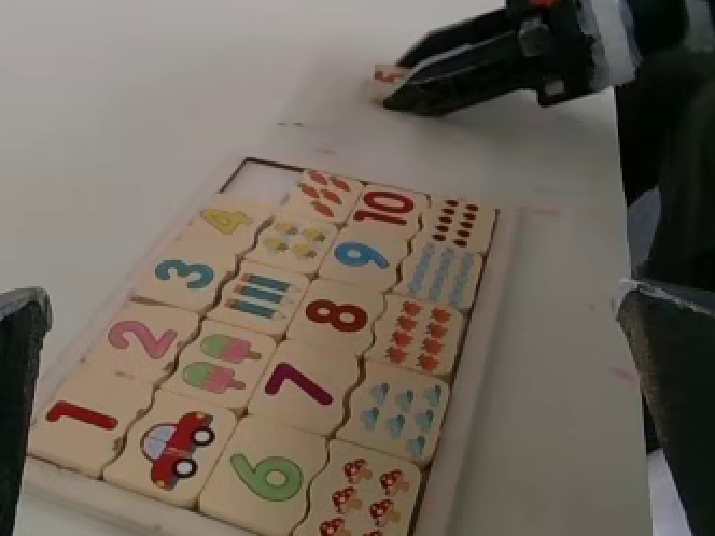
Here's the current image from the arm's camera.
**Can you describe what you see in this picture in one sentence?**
A wooden number-matching puzzle lies in a tray on a white table, with one slot empty, while another dark gripper at the upper right is at a small tile away from the tray.

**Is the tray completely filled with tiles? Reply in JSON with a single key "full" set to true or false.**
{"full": false}

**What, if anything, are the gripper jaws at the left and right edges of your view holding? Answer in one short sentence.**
The jaws at the edges of my view are open and holding nothing.

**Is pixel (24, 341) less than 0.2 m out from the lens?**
Yes.

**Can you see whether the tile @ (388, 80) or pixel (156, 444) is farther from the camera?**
The tile @ (388, 80) is farther.

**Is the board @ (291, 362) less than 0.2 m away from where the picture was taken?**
No.

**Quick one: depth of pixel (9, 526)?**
It's roughly 0.085 m from the lens.

